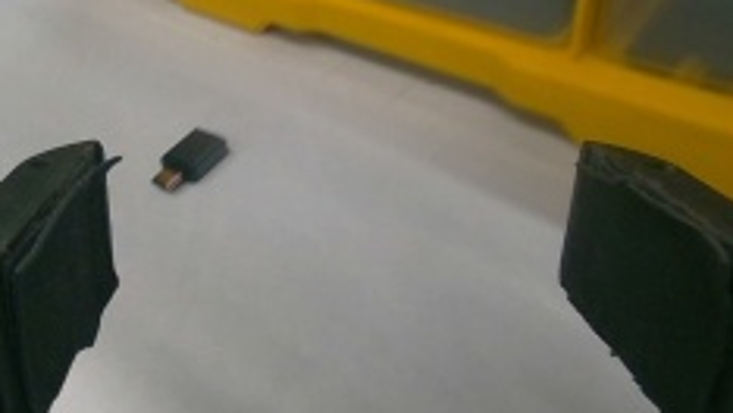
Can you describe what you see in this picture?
Between two dark gripper fingers, a small dark adapter with a metal plug lies on a whitish surface, with part of a yellow-framed object behind it.
Looking at this photo, is the adapter @ (189,161) farther from the camera than pixel (283,364)?
yes
depth from camera for pixel (499,364)
(in centimeters) Tell me briefly.
Estimated at 16.8 cm.
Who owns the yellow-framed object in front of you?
The photo can't tell me that.
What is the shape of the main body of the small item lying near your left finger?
Roughly a rectangular block.
Tell me the distance between the camera and pixel (264,267). (in centimeters) Tell me briefly.
19.2 cm, roughly.
